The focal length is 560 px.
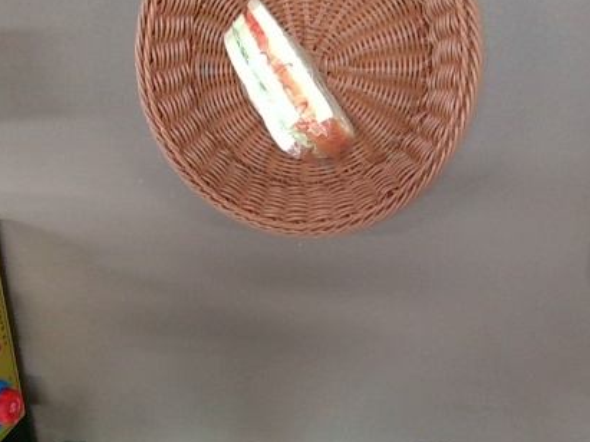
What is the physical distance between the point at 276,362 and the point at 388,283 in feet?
0.53

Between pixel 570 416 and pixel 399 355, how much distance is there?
0.683 ft

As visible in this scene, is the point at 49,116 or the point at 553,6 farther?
the point at 49,116

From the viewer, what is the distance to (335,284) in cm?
59.4

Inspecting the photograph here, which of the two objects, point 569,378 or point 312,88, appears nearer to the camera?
point 312,88

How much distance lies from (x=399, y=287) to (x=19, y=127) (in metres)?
0.43

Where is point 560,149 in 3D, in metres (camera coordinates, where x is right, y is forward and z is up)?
(0.249, 0.527, 0.066)

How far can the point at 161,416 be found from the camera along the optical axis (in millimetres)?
671

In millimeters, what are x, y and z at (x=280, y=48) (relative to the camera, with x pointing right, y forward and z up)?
(-11, 463, 138)

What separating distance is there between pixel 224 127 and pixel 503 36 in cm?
26.6

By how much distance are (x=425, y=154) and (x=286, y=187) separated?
0.448 feet

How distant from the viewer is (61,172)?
0.59m

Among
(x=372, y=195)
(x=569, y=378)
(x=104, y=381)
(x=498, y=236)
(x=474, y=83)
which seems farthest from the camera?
(x=104, y=381)

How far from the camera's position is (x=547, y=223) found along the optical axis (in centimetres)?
54.8

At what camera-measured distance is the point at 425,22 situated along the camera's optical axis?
499 millimetres

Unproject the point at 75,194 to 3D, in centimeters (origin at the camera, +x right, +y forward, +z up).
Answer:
(-23.4, 59.8, 2.7)

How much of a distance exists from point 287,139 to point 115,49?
0.23 m

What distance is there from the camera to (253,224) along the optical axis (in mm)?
520

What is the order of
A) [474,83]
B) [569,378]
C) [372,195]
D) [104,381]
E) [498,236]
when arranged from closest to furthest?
[474,83] → [372,195] → [498,236] → [569,378] → [104,381]

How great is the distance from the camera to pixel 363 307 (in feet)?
1.96

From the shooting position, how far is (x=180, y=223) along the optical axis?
594mm

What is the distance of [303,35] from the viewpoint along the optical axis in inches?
20.61
